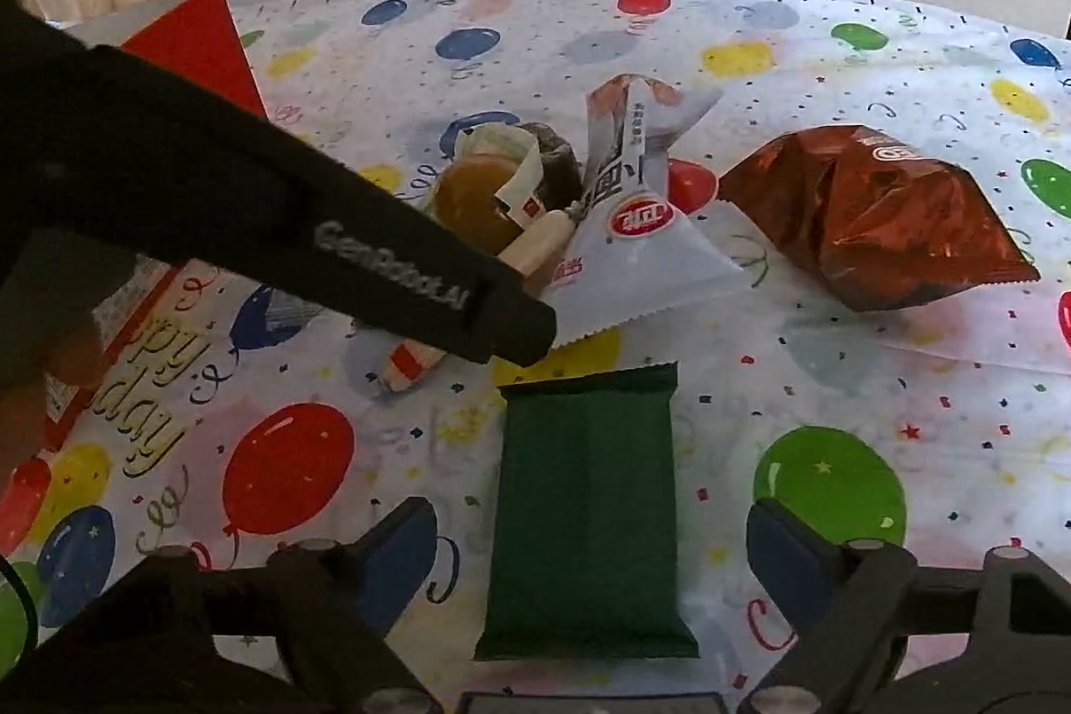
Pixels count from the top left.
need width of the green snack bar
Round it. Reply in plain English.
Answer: The width of the green snack bar is 2 inches.
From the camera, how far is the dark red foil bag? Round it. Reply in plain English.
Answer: Looking through the camera, the dark red foil bag is about 7 inches away.
